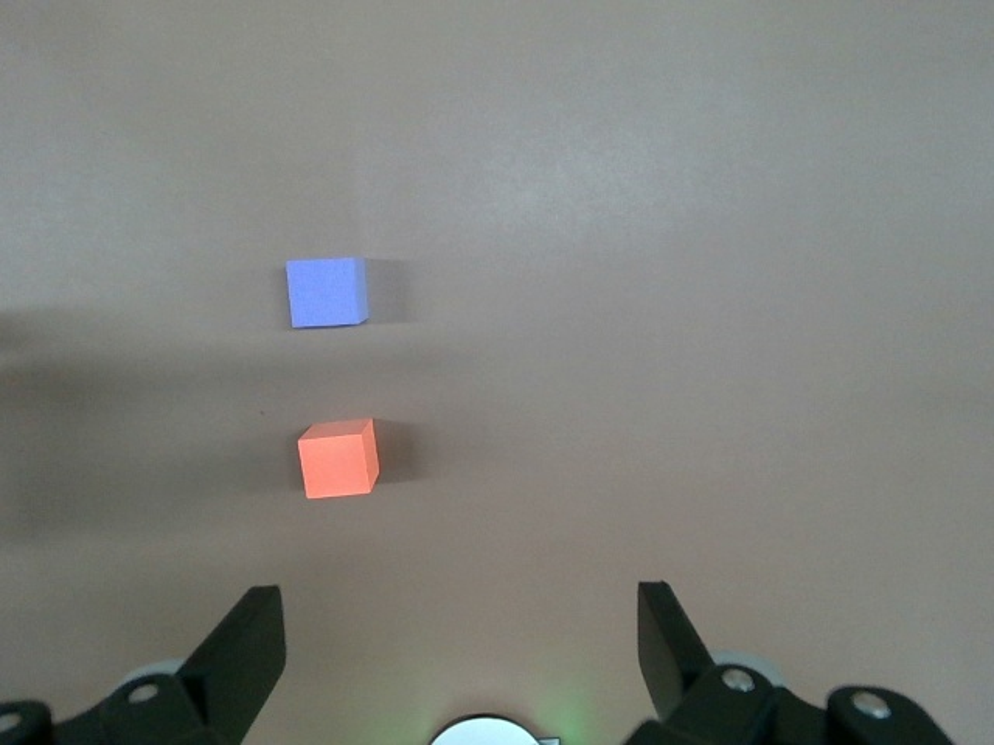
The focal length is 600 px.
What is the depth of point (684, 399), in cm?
64.5
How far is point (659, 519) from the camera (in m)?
0.672
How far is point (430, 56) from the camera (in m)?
0.566
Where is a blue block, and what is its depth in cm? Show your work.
Position in the image: (326, 286)
Endpoints: (289, 294), (365, 289)
Span in the image = √((365 − 289)² + (294 − 289)²) = 76 px
Physical span ≈ 6.8 cm
Depth = focal length × physical span ÷ span in the image = 600 × 6.8 ÷ 76 = 53.7 cm
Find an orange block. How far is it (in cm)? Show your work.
Position in the image: (339, 464)
Endpoints: (334, 423), (343, 495)
Span in the image = √((343 − 334)² + (495 − 423)²) = 73 px
Physical span ≈ 7.2 cm
Depth = focal length × physical span ÷ span in the image = 600 × 7.2 ÷ 73 = 59.2 cm
